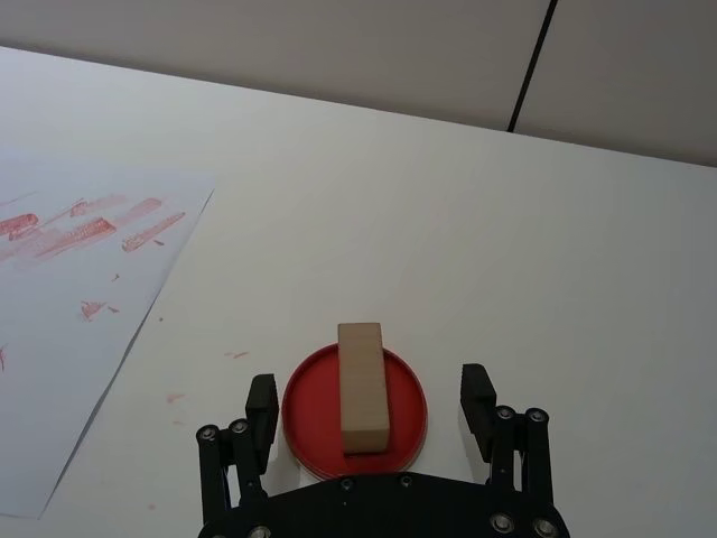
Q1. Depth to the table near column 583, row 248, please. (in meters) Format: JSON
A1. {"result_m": 0.262}

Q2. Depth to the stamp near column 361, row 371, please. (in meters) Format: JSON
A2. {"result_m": 0.175}

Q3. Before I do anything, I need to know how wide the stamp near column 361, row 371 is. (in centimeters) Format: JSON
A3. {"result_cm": 1.7}

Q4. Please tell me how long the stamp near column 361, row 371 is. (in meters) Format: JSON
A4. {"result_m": 0.052}

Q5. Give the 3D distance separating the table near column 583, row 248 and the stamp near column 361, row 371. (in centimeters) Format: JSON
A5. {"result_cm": 16.7}

